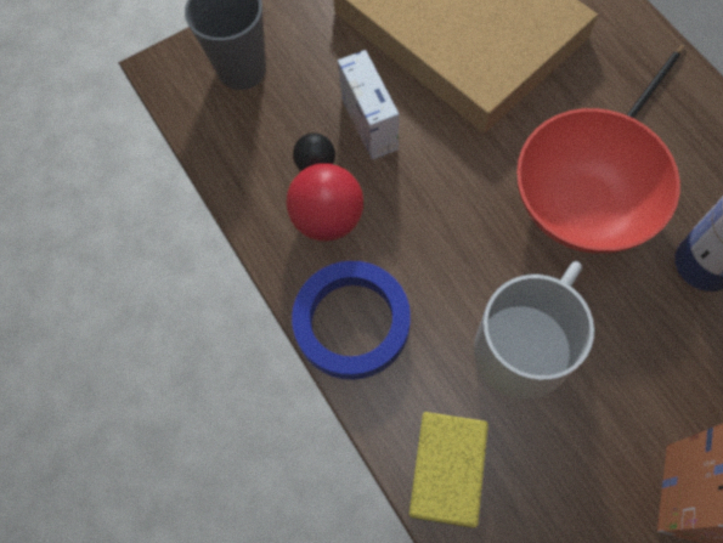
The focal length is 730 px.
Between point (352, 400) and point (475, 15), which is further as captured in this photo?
point (475, 15)

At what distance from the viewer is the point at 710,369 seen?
0.655 metres

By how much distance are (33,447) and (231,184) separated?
0.816m

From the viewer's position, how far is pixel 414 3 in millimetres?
772

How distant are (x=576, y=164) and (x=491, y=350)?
0.816 ft

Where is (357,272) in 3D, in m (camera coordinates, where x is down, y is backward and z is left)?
(0.001, -0.678, 0.003)

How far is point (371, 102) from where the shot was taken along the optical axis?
27.38 inches

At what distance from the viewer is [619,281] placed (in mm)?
690

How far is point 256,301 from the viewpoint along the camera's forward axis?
138.0cm

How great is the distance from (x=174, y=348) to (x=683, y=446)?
976 mm

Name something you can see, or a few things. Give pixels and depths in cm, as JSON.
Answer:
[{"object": "ball", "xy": [312, 151], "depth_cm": 70.7}, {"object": "sponge", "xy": [448, 470], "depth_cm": 60.8}]

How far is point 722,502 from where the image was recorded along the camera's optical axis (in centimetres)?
49.4

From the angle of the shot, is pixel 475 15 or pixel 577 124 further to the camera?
pixel 475 15

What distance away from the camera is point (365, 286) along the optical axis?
0.694 m

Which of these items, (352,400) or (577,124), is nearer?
(352,400)

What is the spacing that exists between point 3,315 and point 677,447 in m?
1.229

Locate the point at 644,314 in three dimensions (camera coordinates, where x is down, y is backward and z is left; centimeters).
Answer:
(4.0, -67.7, -26.5)

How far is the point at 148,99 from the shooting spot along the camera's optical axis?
0.786 metres
